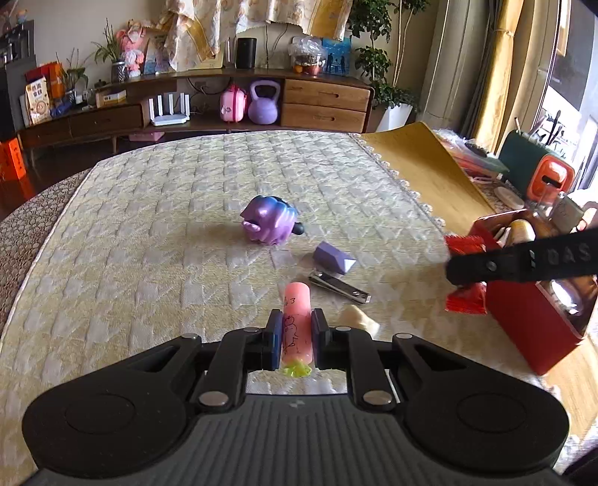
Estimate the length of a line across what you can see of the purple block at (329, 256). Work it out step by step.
Physical size ≈ 3.8 cm
Edges: (315, 249), (350, 268)
Apparent size = √((350 − 315)² + (268 − 249)²) = 40 px
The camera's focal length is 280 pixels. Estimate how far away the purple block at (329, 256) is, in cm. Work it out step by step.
Depth = focal length × physical size / apparent size = 280 × 3.8 / 40 = 26.6 cm
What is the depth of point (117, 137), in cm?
150.3
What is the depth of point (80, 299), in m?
0.20
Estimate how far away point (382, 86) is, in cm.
141.4
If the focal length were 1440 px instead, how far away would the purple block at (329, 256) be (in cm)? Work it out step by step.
Depth = focal length × physical size / apparent size = 1440 × 3.8 / 40 = 136.8 cm
